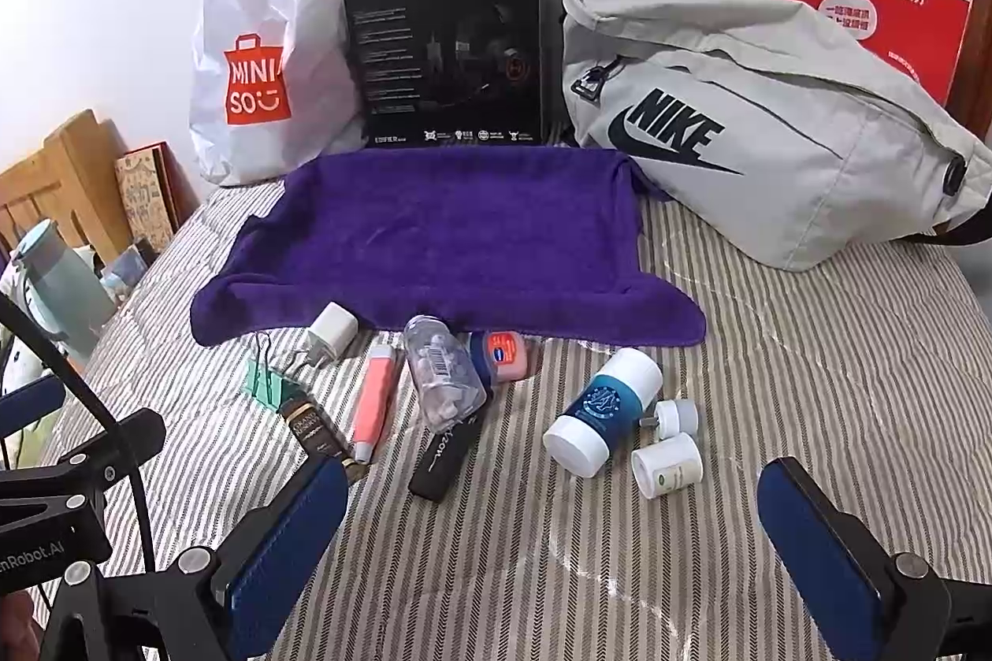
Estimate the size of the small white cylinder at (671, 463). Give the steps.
Physical size: about 3.6 cm
Edges: (635, 477), (699, 454)
Apparent size = sqrt((699 - 635)^2 + (477 - 454)^2) = 68 px
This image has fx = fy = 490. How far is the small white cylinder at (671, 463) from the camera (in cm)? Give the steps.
Depth = focal length * physical size / apparent size = 490 * 3.6 / 68 = 25.9 cm
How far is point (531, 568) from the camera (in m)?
0.229
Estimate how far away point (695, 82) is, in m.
0.369
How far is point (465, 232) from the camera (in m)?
0.414
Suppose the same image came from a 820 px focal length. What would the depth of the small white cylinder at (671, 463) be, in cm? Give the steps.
Depth = focal length * physical size / apparent size = 820 * 3.6 / 68 = 43.4 cm
